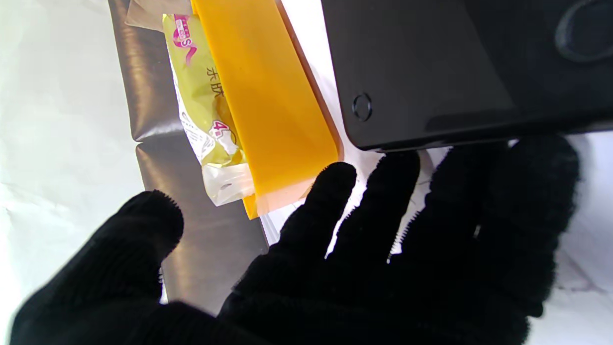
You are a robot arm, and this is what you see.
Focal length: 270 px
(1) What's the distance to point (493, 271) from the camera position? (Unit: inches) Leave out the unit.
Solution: 2.6
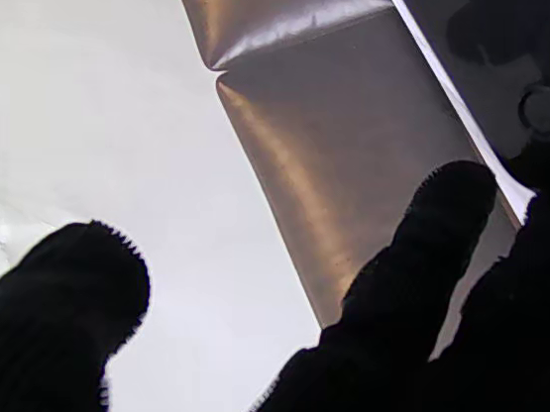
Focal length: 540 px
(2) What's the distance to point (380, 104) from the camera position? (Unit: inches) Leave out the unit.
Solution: 18.5
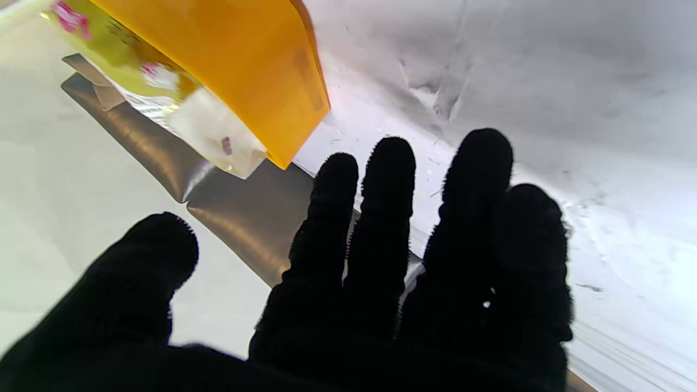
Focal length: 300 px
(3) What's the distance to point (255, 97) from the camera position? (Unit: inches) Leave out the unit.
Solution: 6.1
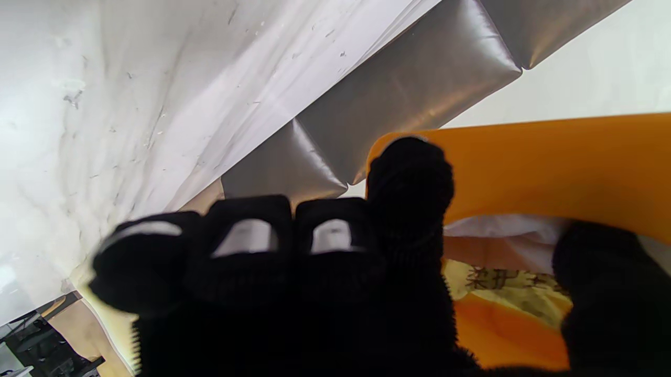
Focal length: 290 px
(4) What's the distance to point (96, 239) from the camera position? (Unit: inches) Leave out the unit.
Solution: 17.6
